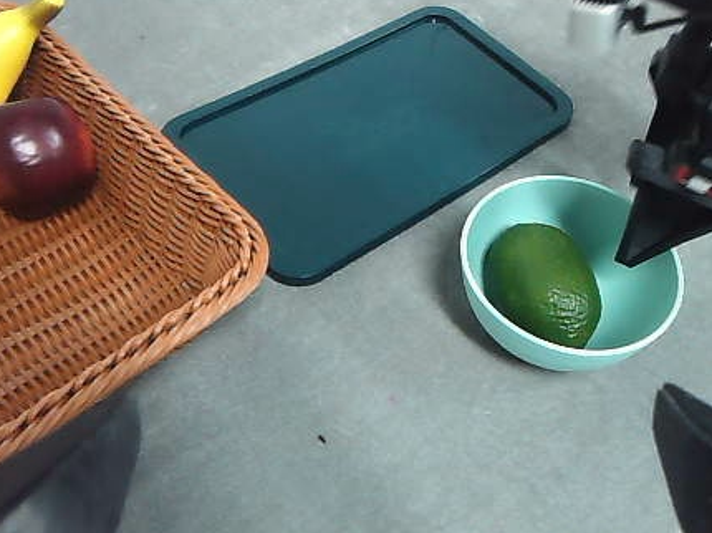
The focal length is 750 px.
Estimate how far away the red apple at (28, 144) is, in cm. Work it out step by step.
Physical span ≈ 6.4 cm
Edge pixels: (12, 103), (56, 210)
Span in the image = √((56 - 12)² + (210 - 103)²) = 116 px
Distance from the camera = focal length × physical span / span in the image = 750 × 6.4 / 116 = 41.4 cm
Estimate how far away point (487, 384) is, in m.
0.417
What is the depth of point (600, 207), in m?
0.446
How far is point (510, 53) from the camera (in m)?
0.591
